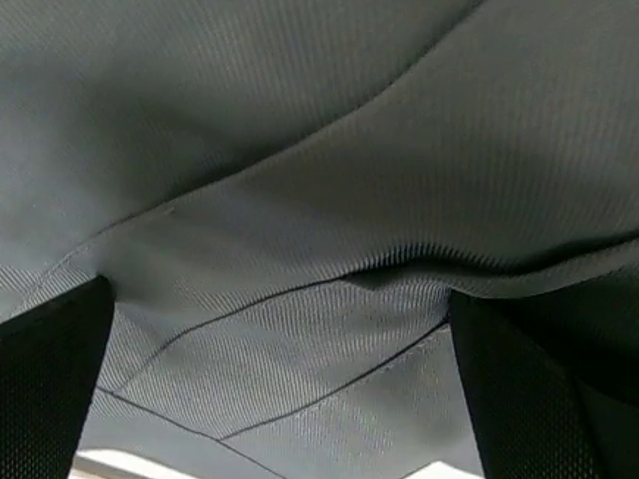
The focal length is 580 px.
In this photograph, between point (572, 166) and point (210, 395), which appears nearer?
point (572, 166)

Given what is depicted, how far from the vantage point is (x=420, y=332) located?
0.141 meters

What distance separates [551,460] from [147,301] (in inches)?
3.97

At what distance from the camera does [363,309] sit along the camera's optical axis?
0.440 ft

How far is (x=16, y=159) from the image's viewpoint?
0.409 feet

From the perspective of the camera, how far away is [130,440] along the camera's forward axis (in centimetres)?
21.6

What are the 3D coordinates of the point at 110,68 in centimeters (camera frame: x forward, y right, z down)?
(10.3, -3.8, -3.1)

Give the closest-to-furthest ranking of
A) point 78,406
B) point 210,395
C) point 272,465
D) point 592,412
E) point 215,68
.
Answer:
point 592,412 < point 215,68 < point 78,406 < point 210,395 < point 272,465

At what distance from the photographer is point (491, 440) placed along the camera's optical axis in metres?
0.119

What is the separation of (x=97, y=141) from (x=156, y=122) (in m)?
0.016

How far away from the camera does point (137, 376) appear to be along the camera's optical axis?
175 millimetres

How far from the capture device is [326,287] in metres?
0.130

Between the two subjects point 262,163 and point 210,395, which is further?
point 210,395

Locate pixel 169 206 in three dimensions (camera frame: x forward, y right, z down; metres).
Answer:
(0.124, -0.033, -0.007)

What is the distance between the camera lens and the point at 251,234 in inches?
4.90

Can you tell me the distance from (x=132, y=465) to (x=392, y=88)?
0.830 ft

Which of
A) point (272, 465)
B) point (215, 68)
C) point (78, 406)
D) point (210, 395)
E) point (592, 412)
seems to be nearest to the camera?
point (592, 412)

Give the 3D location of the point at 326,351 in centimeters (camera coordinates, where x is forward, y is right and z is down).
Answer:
(14.9, 0.2, 2.9)

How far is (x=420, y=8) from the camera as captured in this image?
0.087 meters

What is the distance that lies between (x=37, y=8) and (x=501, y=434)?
11.5cm

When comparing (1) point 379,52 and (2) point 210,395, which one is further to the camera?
(2) point 210,395

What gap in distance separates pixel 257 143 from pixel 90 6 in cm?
3.7

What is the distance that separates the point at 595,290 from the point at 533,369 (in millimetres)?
26
